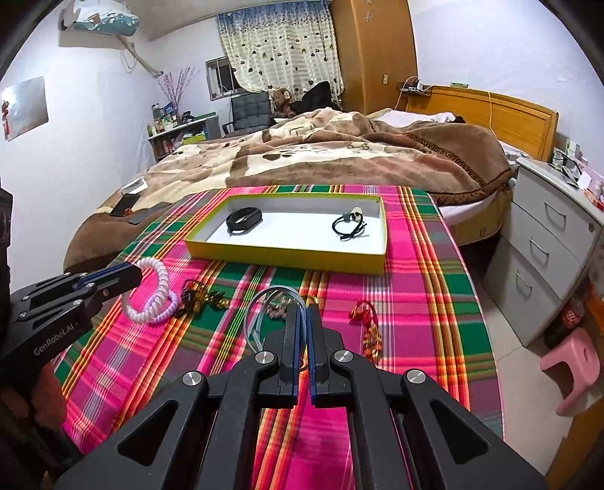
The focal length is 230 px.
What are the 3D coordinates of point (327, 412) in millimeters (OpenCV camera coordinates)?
(22, 126, 151)

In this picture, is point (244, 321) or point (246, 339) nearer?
point (246, 339)

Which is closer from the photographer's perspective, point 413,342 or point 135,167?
point 413,342

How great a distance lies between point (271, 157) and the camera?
88.6cm

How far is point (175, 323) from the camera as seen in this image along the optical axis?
0.772 ft

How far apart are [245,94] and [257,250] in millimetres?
2644

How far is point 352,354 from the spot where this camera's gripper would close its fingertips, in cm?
5.4

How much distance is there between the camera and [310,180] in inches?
26.69

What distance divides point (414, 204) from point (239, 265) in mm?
327

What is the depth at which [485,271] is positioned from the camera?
0.80 meters

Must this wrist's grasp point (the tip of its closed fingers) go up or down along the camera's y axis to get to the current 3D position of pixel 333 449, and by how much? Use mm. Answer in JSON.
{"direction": "down", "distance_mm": 110}

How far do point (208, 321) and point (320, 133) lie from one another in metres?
1.13

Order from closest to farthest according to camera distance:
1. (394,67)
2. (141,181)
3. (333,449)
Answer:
(333,449), (141,181), (394,67)

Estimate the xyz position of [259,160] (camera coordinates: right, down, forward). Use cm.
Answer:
(-16.5, -37.4, 88.0)

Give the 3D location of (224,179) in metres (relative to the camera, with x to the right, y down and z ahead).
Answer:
(-0.270, -0.261, 0.775)

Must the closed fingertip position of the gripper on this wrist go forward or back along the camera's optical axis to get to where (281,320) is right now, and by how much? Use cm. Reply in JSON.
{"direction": "forward", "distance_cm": 10.2}

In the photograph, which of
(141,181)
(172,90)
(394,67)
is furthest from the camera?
(172,90)

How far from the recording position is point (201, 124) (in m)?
2.10

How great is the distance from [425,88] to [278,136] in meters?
1.30

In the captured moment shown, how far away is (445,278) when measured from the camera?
24.2 cm

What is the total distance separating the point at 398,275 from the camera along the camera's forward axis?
0.850 ft

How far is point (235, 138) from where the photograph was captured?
1.53m

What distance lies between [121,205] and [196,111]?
222.3 centimetres

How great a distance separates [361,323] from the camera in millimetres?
216

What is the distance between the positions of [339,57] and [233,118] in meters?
1.42

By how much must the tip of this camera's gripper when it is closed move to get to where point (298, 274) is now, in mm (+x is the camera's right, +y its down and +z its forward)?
(-4, -10, 154)

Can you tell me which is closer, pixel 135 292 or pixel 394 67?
pixel 135 292
